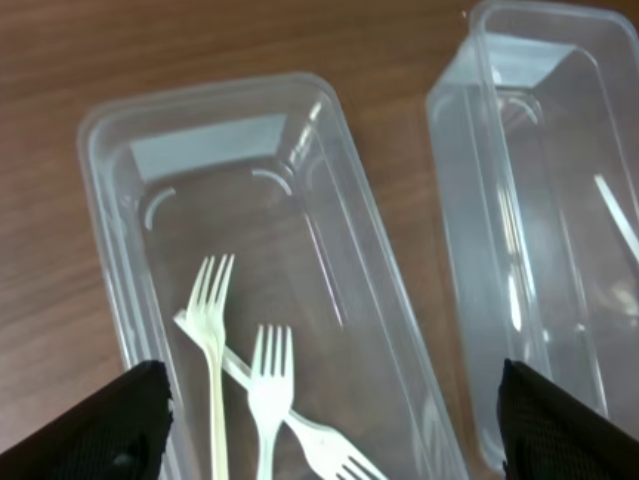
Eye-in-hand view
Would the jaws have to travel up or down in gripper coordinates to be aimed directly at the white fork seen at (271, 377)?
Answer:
It's down in the gripper's frame.
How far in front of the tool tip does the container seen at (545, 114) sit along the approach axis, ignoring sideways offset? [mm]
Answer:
Estimated 343mm.
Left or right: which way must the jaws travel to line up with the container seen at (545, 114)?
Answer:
Right, judging by the image.
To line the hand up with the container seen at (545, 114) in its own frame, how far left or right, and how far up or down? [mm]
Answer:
It's 181mm right and 33mm down in the gripper's frame.
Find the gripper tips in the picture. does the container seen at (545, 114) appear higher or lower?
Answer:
In the picture, the container seen at (545, 114) appears higher than the gripper tips.
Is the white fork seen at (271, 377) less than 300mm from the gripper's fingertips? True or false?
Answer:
true
